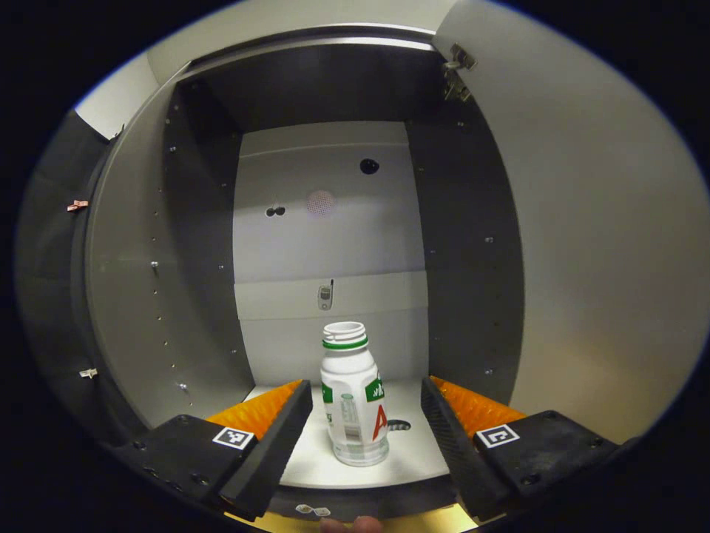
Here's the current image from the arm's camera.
**Question:** how far the white bottle at (353, 403) from the spot at pixel (387, 362)
**Answer:** about 24.6 centimeters

**Question:** depth of the spot at pixel (387, 362)
**Answer:** about 39.3 centimeters

**Question:** What is the depth value of the white bottle at (353, 403)?
**Answer:** about 16.5 centimeters

**Question:** Which sits closer to the camera, the spot at pixel (469, 244) or the spot at pixel (293, 192), in this frame?
**Answer:** the spot at pixel (469, 244)

**Question:** What's the distance from my viewpoint to the spot at pixel (217, 266)?
**Answer:** about 33.8 centimeters

**Question:** How far does the spot at pixel (219, 338) sit from the spot at pixel (217, 266)?
**Answer:** about 13.2 centimeters

